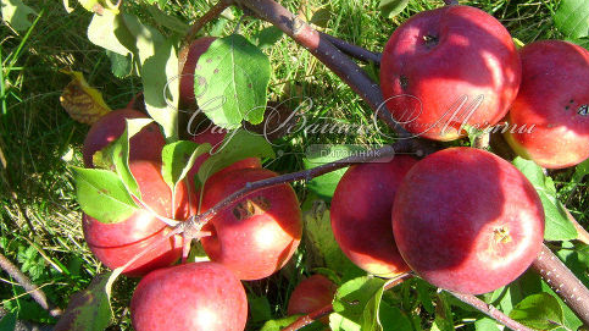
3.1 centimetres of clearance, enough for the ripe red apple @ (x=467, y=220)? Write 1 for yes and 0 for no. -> 0
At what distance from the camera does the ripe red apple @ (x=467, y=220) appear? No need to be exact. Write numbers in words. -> Forty-four centimetres.
